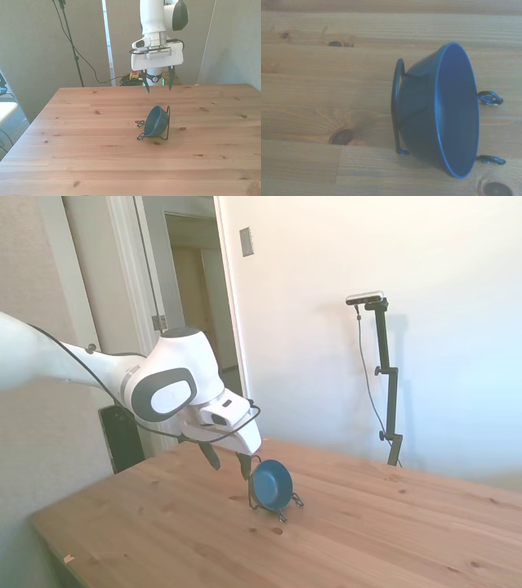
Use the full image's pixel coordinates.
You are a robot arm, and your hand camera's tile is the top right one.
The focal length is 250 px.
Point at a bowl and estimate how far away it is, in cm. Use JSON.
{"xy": [440, 110], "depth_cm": 31.6}
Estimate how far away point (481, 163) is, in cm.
29.3
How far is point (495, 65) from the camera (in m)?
0.33
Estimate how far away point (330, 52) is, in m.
0.36
